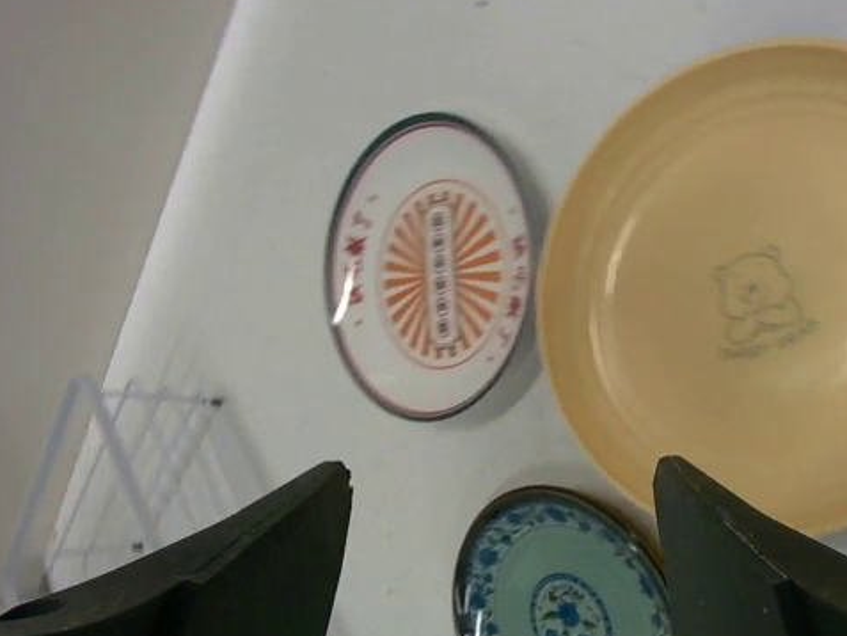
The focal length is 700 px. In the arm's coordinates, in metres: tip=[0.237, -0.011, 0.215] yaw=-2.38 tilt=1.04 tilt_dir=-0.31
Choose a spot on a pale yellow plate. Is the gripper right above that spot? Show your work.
Pale yellow plate: at (783, 281)
Where the gripper would land: (797, 421)
Gap right in the image ≈ -0.005 m
Gap up in the image ≈ 0.059 m
Image right, in the arm's axes = (cos(yaw), sin(yaw)) = (cos(-2.38), sin(-2.38)) = (-0.724, -0.690)
Image up, in the arm's axes = (-sin(yaw), cos(yaw)) = (0.690, -0.724)
Move = gap right × image right + gap up × image up = -0.005 × (-0.724, -0.690) + 0.059 × (0.690, -0.724) = (0.044, -0.039) m
Goal = tip + move = (0.237, -0.011) + (0.044, -0.039) = (0.281, -0.050) m
Distance to move = √(0.044² + (-0.039)²) = 0.059 m
Lined up (within 0.02 m)? 0.059 ≥ 0.02, so no
